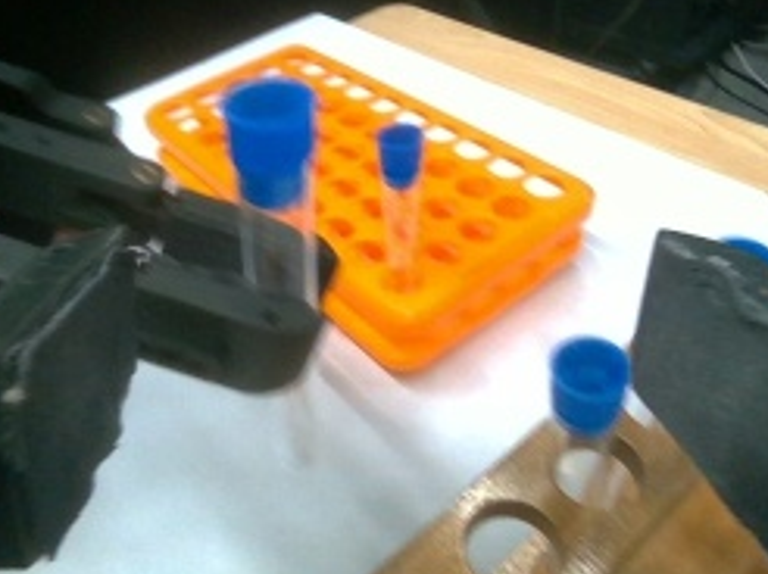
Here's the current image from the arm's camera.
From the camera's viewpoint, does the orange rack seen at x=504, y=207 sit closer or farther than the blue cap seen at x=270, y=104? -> farther
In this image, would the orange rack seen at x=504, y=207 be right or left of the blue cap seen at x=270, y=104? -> right
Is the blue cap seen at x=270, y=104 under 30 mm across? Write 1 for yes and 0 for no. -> 1
